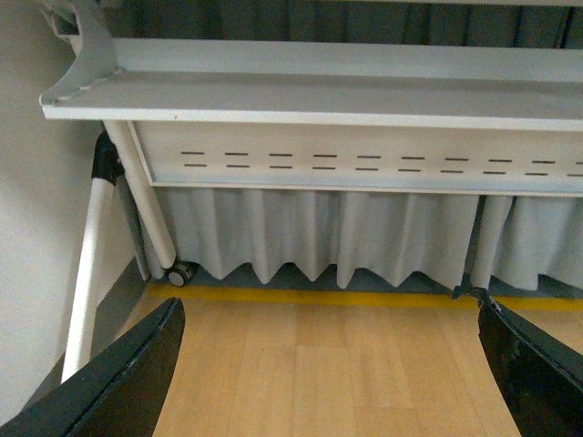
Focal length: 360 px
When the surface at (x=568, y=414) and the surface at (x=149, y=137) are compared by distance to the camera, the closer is the surface at (x=568, y=414).
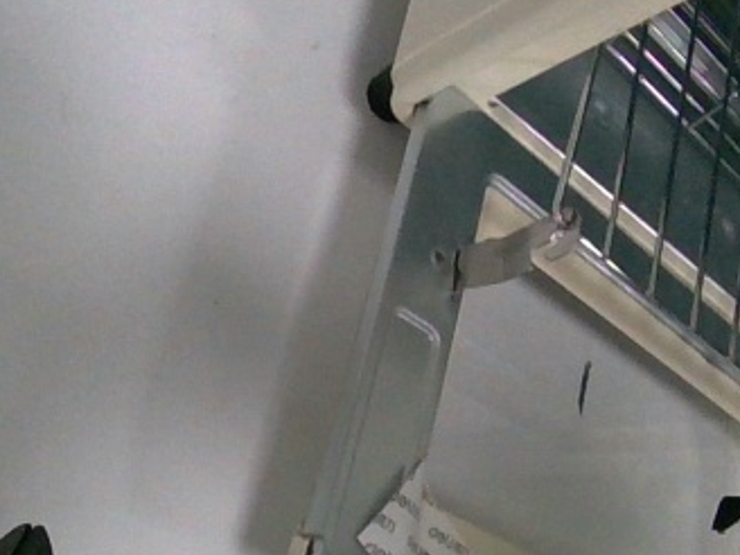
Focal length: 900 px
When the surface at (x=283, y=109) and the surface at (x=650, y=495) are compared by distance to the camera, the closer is the surface at (x=283, y=109).
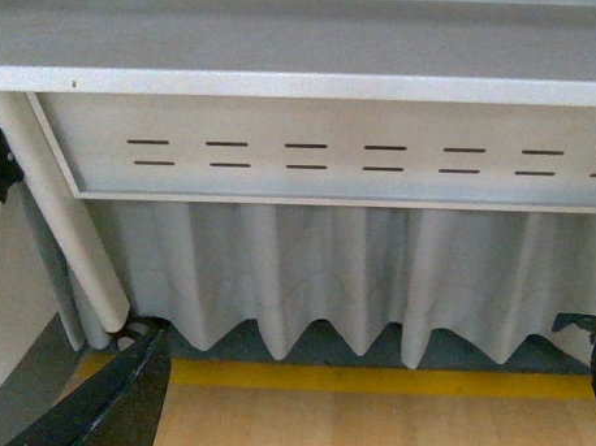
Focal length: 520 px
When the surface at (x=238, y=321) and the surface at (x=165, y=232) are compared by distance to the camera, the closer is the surface at (x=165, y=232).
